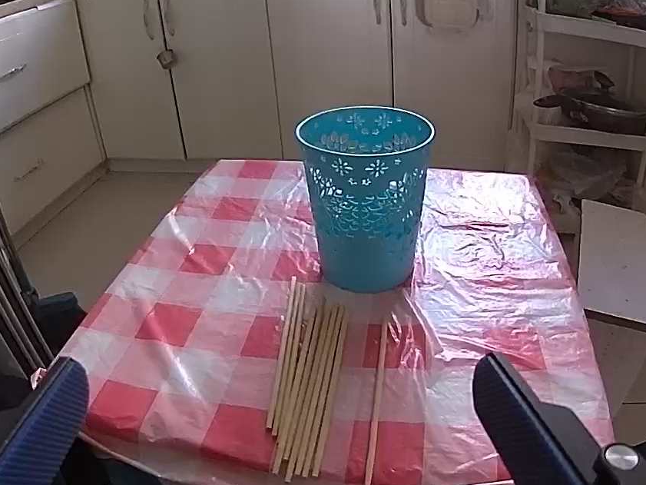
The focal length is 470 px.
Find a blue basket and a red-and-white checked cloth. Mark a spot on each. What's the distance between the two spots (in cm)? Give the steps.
Blue basket: at (364, 157), depth ≈ 38.5 cm
Red-and-white checked cloth: at (176, 347), depth ≈ 43.1 cm
Gap across the image ≈ 24.0 cm
Depth gap = 43.1 - 38.5 = 4.6 cm
Total distance = sqrt(gap across the image^2 + depth gap^2) = sqrt(24.0^2 + 4.6^2) = 24.4 cm
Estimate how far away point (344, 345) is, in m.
0.419
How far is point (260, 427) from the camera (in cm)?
34.8
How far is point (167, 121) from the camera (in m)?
1.648
